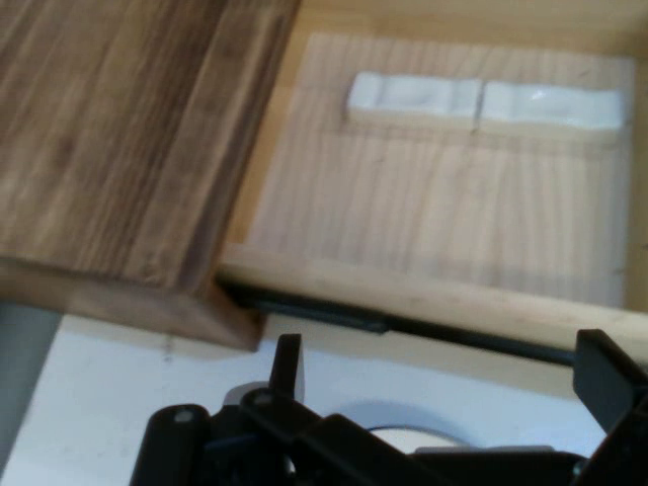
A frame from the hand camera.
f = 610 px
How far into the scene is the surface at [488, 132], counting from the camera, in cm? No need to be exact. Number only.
49
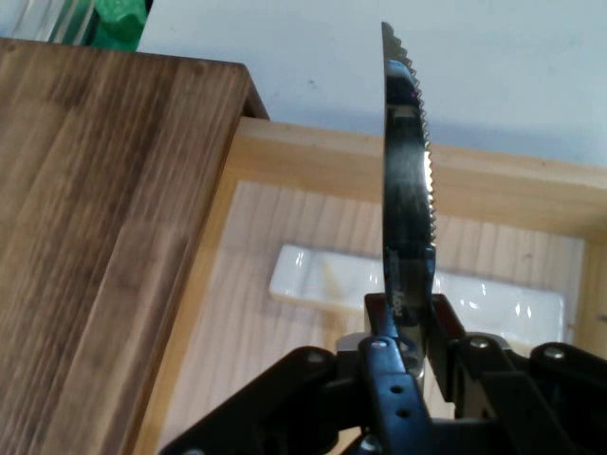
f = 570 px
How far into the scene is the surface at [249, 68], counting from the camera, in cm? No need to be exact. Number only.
57
